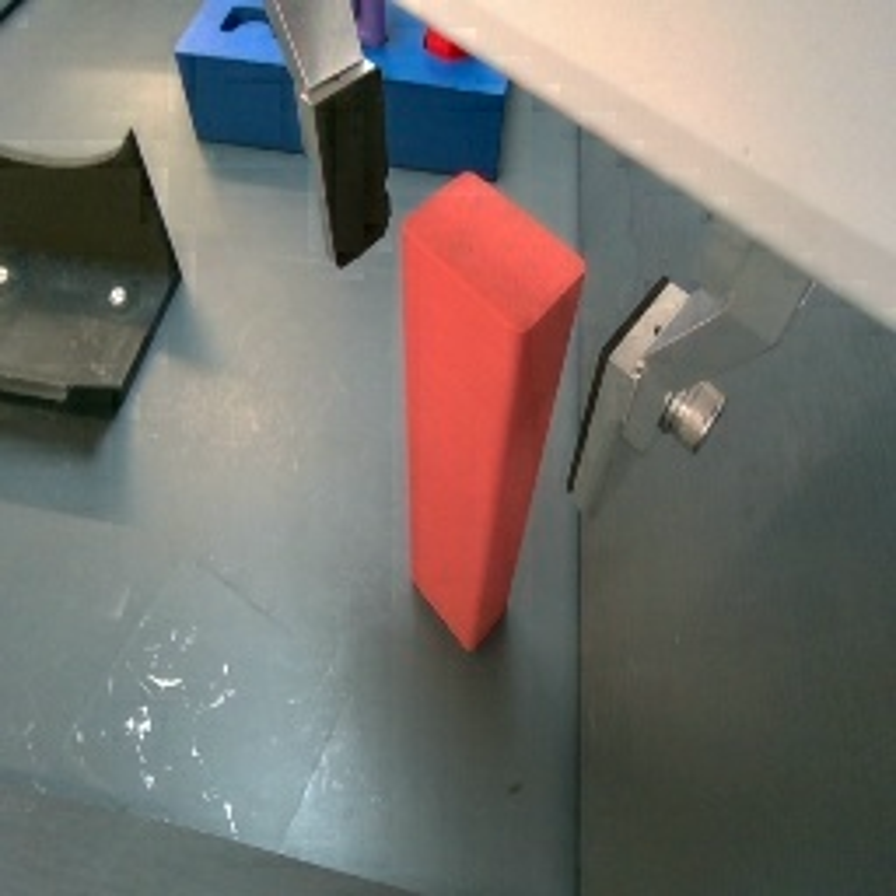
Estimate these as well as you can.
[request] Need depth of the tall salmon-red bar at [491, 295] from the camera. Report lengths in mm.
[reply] 123
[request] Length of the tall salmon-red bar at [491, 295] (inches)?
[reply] 5.8
